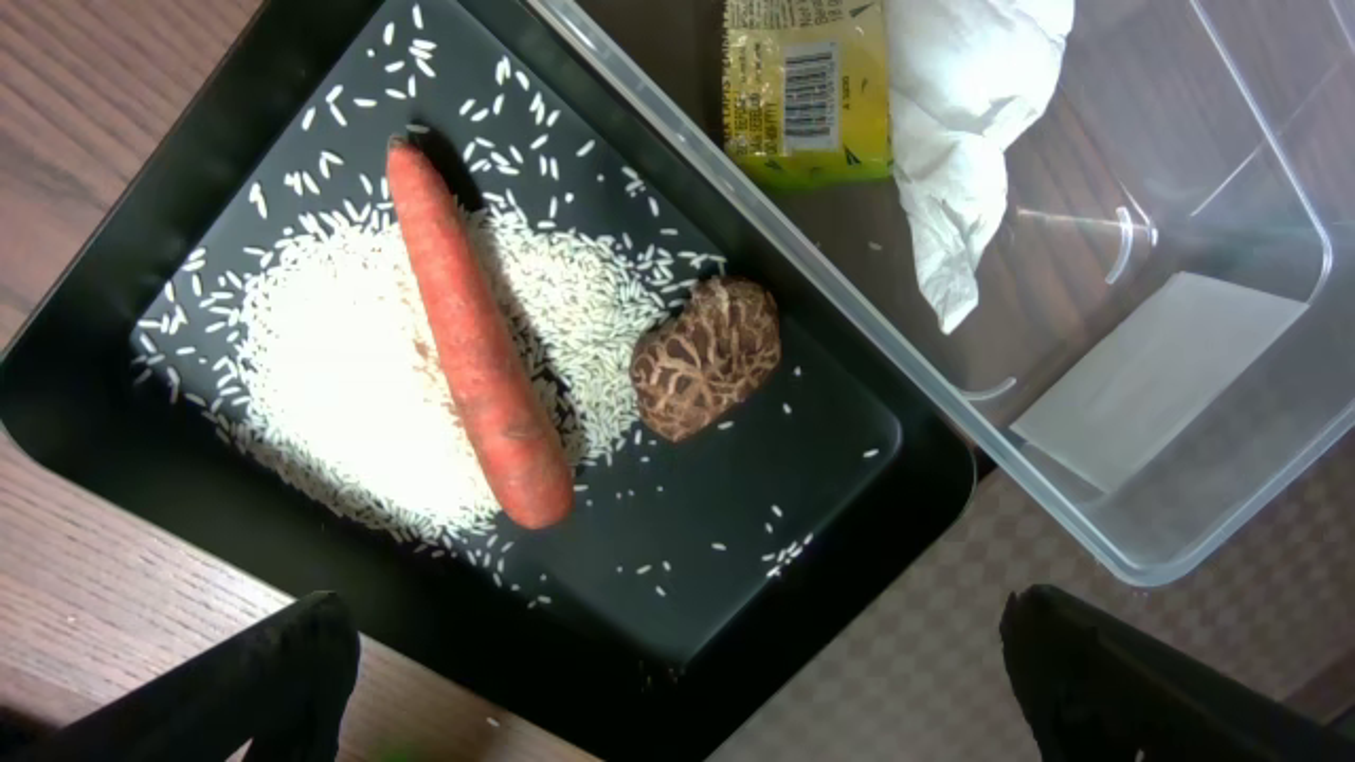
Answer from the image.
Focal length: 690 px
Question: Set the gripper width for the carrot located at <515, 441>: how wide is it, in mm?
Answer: Somewhere near 22 millimeters.

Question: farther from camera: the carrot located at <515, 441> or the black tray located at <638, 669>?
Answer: The black tray is the farther one.

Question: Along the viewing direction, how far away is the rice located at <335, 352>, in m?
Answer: Looks like 0.24 meters.

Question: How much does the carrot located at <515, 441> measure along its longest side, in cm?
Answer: It measures roughly 13 centimeters.

